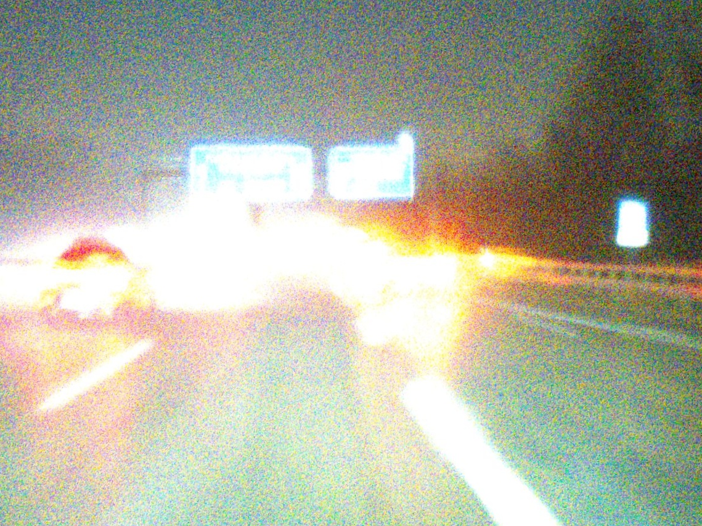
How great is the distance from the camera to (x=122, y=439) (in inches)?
312

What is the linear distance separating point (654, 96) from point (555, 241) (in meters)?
5.29

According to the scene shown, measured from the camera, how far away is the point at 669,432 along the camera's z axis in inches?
338

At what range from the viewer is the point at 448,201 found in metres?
77.4

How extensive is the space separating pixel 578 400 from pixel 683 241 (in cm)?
2226

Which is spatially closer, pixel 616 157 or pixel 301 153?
pixel 616 157

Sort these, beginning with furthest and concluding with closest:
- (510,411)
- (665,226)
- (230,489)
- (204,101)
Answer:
(204,101), (665,226), (510,411), (230,489)

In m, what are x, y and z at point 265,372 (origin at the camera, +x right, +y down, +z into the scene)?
(-1.07, 1.31, 12.56)

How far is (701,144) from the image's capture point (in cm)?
3096

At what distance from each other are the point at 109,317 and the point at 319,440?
958 cm

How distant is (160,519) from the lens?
5.86 meters

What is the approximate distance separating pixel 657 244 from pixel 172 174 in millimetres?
51213

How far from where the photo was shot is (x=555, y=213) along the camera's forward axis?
32009 millimetres

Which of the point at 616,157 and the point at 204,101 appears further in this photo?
the point at 204,101

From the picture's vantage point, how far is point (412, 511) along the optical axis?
605cm

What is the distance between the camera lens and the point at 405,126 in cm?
7750

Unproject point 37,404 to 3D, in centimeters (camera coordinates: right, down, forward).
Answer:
(-303, 131, 964)

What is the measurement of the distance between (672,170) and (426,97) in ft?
152

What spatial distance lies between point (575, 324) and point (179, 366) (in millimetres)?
21229

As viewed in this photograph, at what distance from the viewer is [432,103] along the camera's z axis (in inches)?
3031

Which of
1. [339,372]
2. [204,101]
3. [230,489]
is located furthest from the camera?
[204,101]

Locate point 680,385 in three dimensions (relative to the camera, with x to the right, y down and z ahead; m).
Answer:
(3.89, 1.38, 11.77)

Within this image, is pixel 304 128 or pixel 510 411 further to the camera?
pixel 304 128
